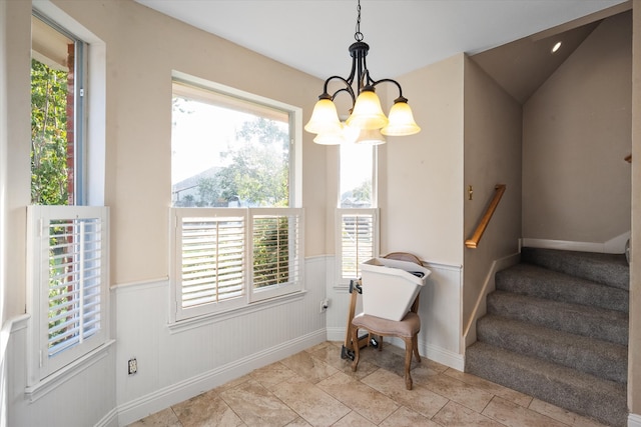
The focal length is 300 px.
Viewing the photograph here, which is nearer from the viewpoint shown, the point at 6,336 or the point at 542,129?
the point at 6,336

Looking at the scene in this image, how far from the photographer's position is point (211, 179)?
7.75 ft

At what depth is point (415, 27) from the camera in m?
2.16

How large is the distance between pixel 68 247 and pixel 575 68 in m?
4.89

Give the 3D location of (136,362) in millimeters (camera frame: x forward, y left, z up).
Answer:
(1930, 1190, -966)

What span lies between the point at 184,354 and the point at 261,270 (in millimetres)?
818

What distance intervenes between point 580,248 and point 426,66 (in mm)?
2690

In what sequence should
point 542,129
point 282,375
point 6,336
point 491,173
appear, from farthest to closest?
point 542,129 → point 491,173 → point 282,375 → point 6,336

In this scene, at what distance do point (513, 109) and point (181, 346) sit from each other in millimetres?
4088

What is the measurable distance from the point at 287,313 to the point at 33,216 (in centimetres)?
195

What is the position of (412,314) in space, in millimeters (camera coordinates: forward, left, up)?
(2449, -753, -831)

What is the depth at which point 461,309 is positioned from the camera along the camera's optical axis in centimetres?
255

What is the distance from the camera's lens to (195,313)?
7.05 ft

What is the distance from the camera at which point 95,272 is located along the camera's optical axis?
5.56ft

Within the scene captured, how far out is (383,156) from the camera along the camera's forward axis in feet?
10.0

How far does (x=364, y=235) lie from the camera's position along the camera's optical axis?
9.88 feet

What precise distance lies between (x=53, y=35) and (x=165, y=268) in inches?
57.8

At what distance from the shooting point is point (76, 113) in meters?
1.75

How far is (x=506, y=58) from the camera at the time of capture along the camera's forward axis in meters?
2.74

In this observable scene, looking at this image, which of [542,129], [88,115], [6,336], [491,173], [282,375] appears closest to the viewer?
[6,336]

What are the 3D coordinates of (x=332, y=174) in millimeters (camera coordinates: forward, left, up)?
(3041, -117, 398)

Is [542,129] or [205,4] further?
[542,129]

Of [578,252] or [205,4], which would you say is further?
[578,252]
